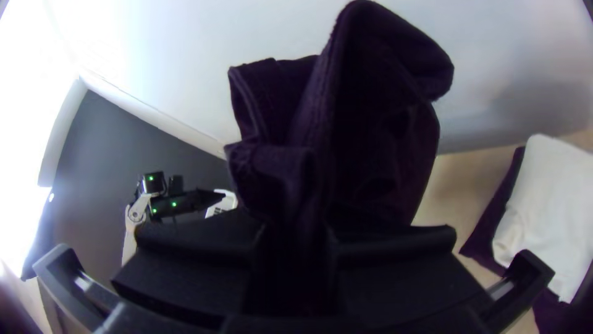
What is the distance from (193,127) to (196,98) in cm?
44.6

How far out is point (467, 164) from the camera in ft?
0.896

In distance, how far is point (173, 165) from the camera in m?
1.524

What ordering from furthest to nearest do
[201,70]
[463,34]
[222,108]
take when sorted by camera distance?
[222,108]
[201,70]
[463,34]

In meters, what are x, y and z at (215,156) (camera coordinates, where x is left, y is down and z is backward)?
(0.712, 0.125, -1.754)

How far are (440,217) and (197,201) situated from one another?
0.515 m

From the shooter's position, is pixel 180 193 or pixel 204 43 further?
pixel 180 193

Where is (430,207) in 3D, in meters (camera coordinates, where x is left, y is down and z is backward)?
(-0.229, 0.112, -0.299)

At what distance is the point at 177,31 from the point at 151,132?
1.393 meters

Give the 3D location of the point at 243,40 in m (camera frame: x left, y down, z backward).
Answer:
(0.107, -0.204, -0.384)

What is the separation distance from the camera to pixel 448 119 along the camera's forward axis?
1.306 feet

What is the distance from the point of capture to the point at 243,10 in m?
0.309

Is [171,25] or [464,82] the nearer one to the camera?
[464,82]

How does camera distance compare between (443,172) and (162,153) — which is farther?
(162,153)

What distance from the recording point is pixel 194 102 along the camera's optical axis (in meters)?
0.755

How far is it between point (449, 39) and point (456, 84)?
109mm

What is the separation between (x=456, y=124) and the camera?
0.398 m

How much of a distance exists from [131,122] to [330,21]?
5.638ft

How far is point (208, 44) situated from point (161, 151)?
1.419 m

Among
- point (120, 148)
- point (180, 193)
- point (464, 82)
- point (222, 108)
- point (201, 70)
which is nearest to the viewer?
point (464, 82)

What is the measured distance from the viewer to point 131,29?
0.383 meters

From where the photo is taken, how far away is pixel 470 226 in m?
0.227

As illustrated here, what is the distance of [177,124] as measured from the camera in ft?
3.744
